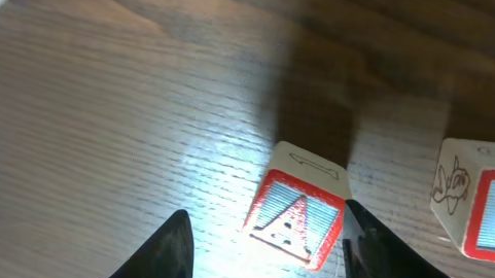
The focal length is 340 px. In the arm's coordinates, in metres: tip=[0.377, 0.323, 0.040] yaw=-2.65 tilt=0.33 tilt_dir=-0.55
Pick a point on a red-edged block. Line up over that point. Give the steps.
Red-edged block: pixel (294, 219)
Where the gripper would land: (265, 214)
Offset right in the image: about 0.010 m
Offset up in the image: about -0.001 m
Image right, in the arm's axes = (cos(yaw), sin(yaw)) = (cos(-2.65), sin(-2.65)) = (-0.882, -0.472)
Image up, in the arm's axes = (-sin(yaw), cos(yaw)) = (0.472, -0.882)
Move = offset right * image right + offset up * image up = 0.010 * (-0.882, -0.472) + (-0.001) * (0.472, -0.882) = (-0.009, -0.004) m
Goal = tip + move = (0.377, 0.323) + (-0.009, -0.004) = (0.368, 0.319) m
Length of the move = sqrt((-0.009)^2 + (-0.004)^2) = 0.010 m
Lined up before moving (within 0.02 m)? 0.010 < 0.02, so yes
